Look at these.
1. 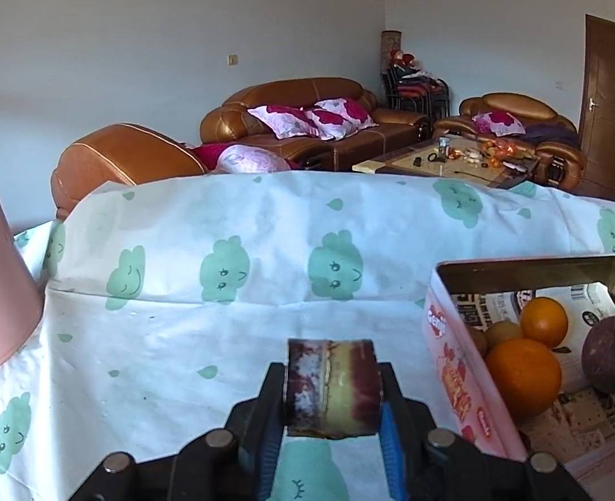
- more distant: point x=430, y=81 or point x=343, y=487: Point x=430, y=81
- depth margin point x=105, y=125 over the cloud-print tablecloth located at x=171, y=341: 1.658 meters
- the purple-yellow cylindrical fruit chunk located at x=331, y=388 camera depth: 0.093 meters
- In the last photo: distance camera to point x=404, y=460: 0.067 meters
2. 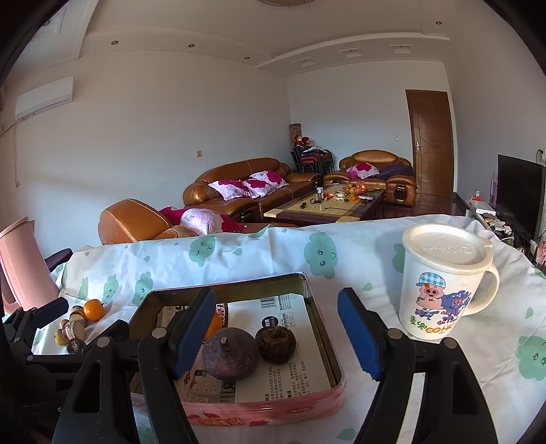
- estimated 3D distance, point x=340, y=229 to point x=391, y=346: 0.239 meters
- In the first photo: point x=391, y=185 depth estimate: 0.294 meters
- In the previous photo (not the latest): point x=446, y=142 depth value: 1.756 meters
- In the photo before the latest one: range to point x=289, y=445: 0.155 meters
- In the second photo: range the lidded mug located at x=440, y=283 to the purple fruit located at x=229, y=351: 0.174 meters
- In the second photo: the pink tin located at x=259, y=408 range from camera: 0.097 meters
